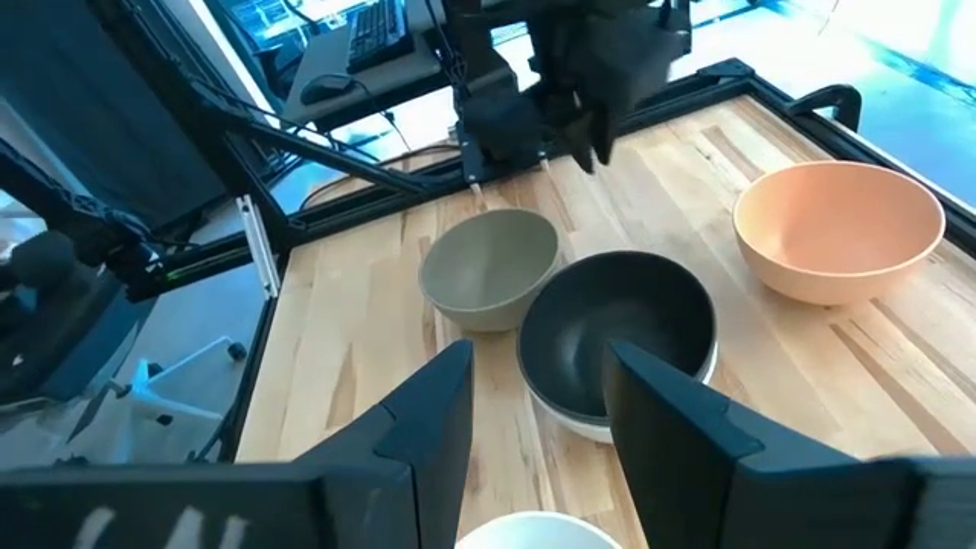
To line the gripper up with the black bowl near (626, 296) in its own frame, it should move 103 millimeters right and 115 millimeters down.
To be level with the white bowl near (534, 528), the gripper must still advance 144 millimeters.
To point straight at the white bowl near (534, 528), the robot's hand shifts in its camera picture down.
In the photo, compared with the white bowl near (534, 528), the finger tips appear higher.
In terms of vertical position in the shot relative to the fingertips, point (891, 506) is further down.
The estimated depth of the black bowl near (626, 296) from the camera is 437 millimeters.
